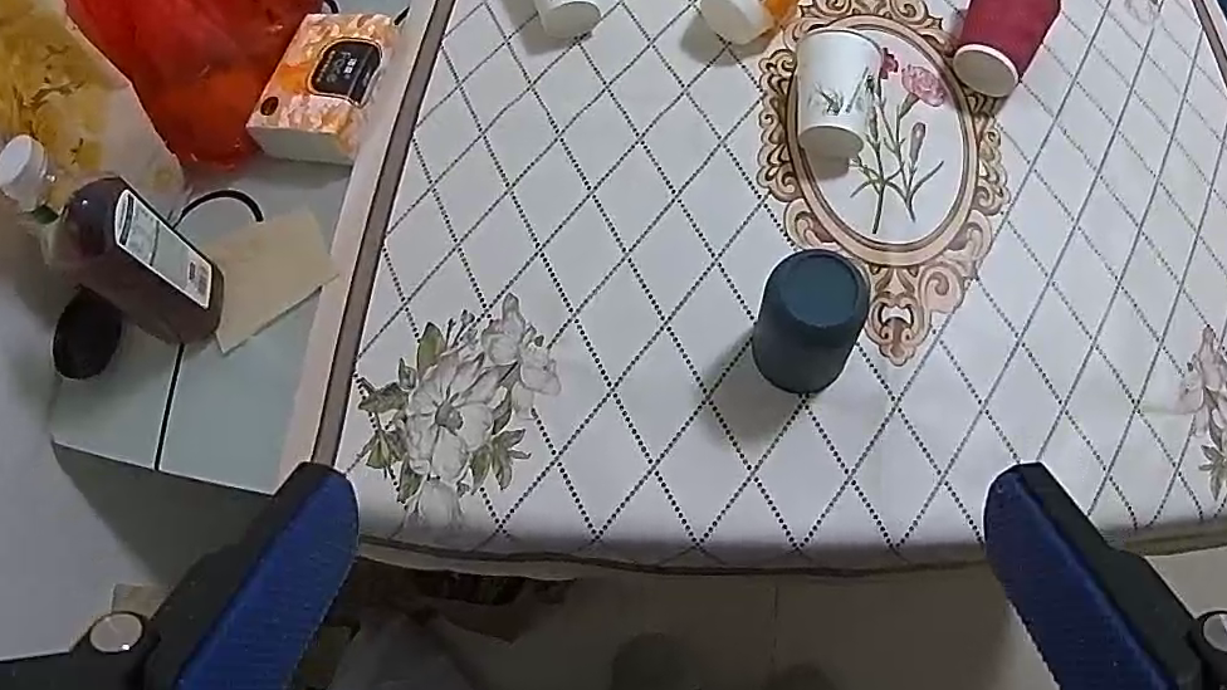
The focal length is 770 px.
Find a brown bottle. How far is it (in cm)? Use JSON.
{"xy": [112, 243], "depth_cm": 43.6}
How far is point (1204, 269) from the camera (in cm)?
56.9
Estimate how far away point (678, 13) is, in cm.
70.4
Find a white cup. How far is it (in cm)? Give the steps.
Position in the image: (832, 60)
Opposite edges: (833, 162), (840, 29)
Apparent size = √((840 − 833)² + (162 − 29)²) = 133 px
Real size ≈ 10.9 cm
Distance = focal length × real size / apparent size = 770 × 10.9 / 133 = 63.1 cm
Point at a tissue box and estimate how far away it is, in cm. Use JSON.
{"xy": [308, 112], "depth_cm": 60.6}
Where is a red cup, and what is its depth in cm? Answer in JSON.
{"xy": [1013, 4], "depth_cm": 61.4}
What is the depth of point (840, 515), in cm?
49.7
